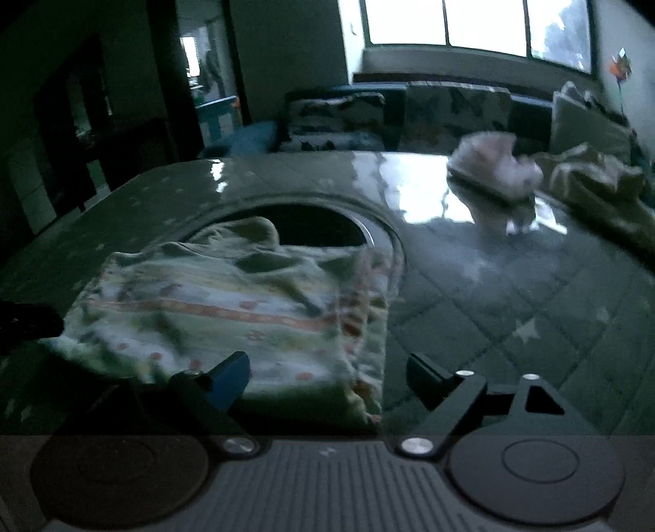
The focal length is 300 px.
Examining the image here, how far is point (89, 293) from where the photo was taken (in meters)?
0.251

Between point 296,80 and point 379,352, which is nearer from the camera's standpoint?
point 379,352

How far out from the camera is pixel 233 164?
56.7cm

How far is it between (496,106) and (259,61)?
5.133 ft

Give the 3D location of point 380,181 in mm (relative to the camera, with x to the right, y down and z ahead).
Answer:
(74, -142, 402)

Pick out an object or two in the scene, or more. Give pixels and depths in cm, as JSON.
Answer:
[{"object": "round dark inset", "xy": [328, 224], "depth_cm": 32.5}]

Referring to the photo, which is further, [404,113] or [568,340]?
[404,113]

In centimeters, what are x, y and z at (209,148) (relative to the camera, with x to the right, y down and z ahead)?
(-60.9, -70.3, 139.2)

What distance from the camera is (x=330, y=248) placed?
0.937 ft

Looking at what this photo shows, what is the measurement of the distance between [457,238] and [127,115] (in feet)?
10.756

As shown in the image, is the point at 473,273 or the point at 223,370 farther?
the point at 473,273

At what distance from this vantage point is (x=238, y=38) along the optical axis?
5.154ft

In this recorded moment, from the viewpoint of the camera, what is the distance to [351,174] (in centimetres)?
42.9

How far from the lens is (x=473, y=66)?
5.538 ft

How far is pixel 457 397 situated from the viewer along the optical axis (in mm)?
77

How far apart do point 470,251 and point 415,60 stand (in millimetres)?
2376

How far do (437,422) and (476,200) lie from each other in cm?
33.8

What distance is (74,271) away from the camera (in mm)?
333
